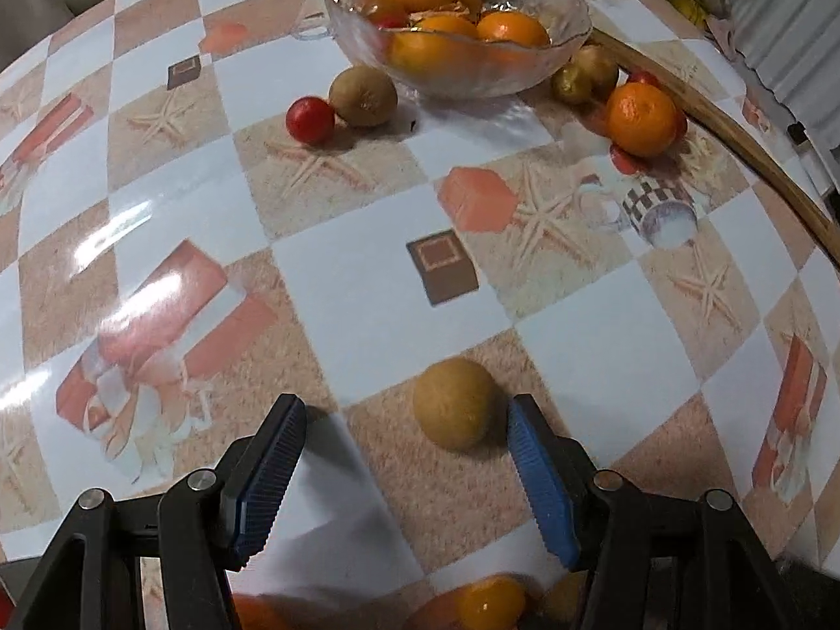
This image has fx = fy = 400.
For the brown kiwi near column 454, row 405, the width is 2.7cm.
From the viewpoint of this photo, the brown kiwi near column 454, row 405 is 11.5cm away.
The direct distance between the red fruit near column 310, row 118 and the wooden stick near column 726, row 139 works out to 24.1cm.
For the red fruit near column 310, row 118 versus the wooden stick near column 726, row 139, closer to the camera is the red fruit.
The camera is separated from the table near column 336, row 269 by 14.0cm.
